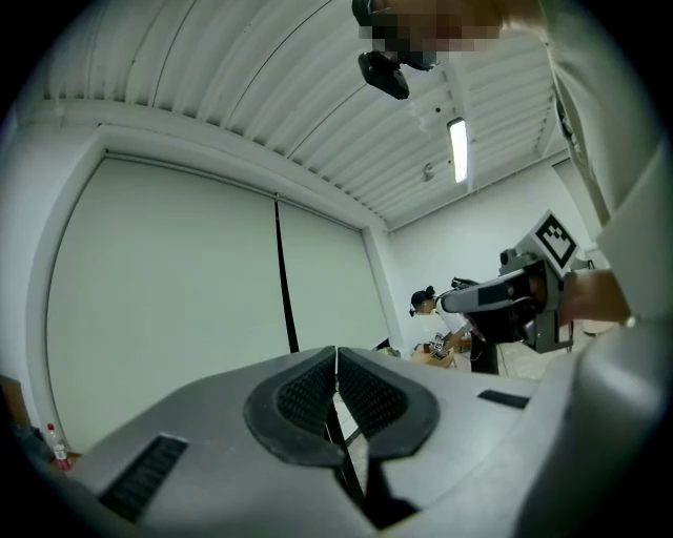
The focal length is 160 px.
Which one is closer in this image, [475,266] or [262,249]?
[262,249]

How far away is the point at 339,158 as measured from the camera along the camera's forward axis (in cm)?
178.5

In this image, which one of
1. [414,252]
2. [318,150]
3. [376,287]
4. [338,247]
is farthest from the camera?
[414,252]

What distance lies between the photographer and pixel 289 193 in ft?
5.83

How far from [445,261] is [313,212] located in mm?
2772

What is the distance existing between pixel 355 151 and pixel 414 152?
89.6 cm

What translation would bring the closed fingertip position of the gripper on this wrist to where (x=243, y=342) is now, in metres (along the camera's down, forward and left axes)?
(0.473, 0.887, 0.679)

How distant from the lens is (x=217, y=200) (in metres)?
1.17

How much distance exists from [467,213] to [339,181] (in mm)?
2773

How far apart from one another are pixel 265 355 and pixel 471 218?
409.8 centimetres

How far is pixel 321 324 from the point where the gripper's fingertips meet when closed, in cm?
157.6

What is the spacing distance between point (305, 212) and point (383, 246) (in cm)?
178.4

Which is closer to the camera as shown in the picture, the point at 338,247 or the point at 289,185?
the point at 289,185

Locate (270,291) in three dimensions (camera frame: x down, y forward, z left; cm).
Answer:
(19.3, 131.7, 56.9)

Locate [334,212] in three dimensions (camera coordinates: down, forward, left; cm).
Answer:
(-87.4, 235.7, 2.0)

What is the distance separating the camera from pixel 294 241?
172.3cm

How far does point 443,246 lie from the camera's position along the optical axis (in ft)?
9.77

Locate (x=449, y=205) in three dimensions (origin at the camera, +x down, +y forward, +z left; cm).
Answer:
(-141.6, 292.7, -249.3)

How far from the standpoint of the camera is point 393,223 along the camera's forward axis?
3.57 m

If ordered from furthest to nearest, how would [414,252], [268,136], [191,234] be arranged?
[414,252], [268,136], [191,234]

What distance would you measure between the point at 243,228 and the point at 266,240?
0.798ft

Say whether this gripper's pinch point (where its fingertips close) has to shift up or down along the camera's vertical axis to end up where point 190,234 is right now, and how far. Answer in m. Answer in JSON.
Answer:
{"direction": "up", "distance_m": 0.314}

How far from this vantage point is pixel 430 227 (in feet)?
10.37

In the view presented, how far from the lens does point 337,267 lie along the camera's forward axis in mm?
2128

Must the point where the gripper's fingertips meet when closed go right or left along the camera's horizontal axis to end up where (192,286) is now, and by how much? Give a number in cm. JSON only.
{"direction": "left", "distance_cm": 97.7}

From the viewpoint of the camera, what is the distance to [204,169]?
1080 millimetres
